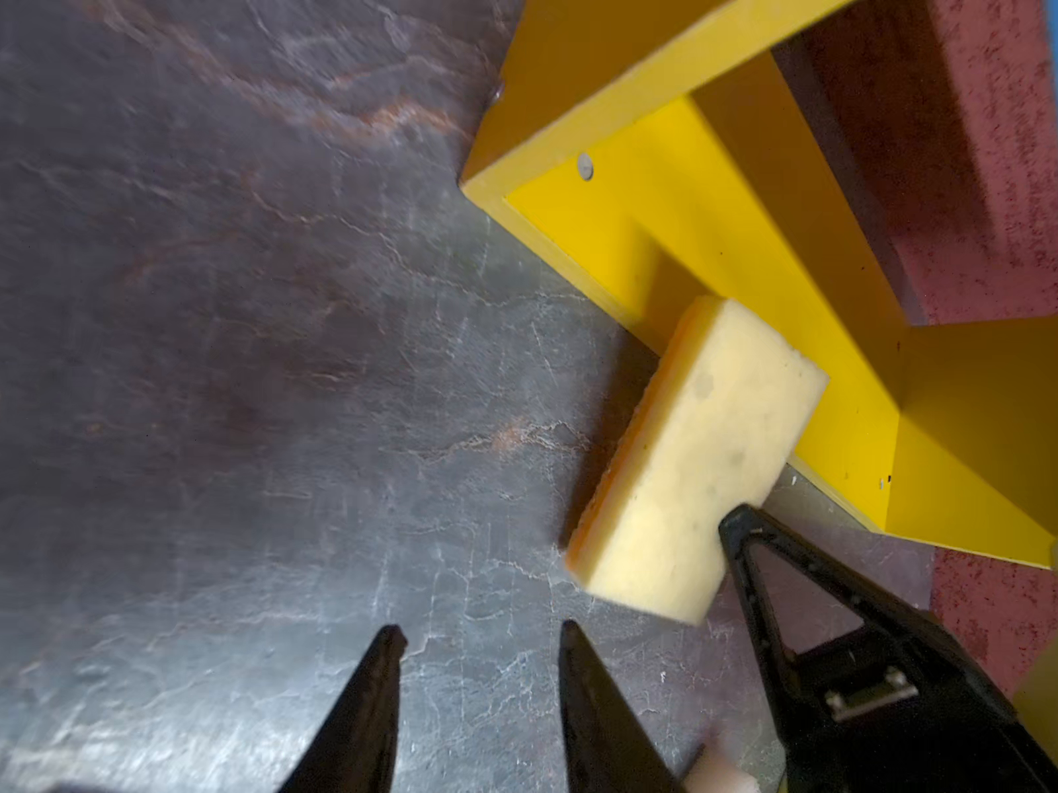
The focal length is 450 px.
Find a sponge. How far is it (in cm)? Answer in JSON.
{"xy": [732, 394], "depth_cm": 17.3}
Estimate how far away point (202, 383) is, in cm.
11.8
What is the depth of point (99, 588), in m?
0.11
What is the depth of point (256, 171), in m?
0.12
